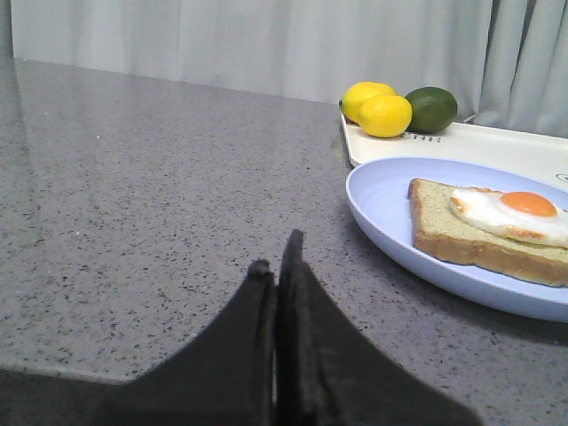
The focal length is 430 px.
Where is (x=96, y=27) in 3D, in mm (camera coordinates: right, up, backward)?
(-320, 280, -744)

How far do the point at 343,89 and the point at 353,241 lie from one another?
501 millimetres

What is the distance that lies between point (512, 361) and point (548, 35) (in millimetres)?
661

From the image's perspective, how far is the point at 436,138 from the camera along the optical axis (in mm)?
629

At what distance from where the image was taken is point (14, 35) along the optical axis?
760 millimetres

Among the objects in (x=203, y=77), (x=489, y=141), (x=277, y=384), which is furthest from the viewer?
(x=203, y=77)

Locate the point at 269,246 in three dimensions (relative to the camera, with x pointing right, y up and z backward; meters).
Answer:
(-0.011, -0.037, -0.301)

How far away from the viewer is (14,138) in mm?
429

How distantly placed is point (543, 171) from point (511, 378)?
41.0 cm

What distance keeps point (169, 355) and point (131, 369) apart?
17 millimetres

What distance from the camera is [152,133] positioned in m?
0.495

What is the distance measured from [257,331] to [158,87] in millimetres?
689

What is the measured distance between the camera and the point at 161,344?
0.207 metres

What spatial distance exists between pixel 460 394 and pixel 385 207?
191 mm

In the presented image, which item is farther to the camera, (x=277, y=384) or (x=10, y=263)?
(x=10, y=263)

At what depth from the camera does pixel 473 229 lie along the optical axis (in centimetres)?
30.8

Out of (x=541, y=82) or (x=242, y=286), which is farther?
(x=541, y=82)

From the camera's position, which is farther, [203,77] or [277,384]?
[203,77]

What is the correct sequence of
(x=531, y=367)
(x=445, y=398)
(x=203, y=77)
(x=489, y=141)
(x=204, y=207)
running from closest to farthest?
(x=445, y=398) < (x=531, y=367) < (x=204, y=207) < (x=489, y=141) < (x=203, y=77)

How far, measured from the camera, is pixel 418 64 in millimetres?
744

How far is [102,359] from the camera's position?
194mm

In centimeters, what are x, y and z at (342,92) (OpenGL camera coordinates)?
(10.2, 17.8, -77.1)

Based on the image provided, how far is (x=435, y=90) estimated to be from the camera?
62.4 cm
